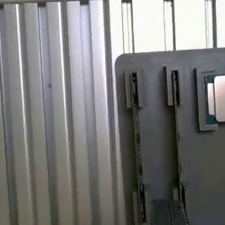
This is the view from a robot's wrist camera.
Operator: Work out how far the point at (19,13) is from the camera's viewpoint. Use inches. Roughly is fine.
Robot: 13
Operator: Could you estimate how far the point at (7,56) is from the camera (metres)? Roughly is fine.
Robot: 0.33
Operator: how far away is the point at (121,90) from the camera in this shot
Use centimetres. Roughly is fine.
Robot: 31
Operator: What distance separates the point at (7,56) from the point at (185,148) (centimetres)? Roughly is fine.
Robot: 19
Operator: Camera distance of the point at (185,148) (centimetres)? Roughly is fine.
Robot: 31
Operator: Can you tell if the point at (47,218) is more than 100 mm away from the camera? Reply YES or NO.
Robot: YES
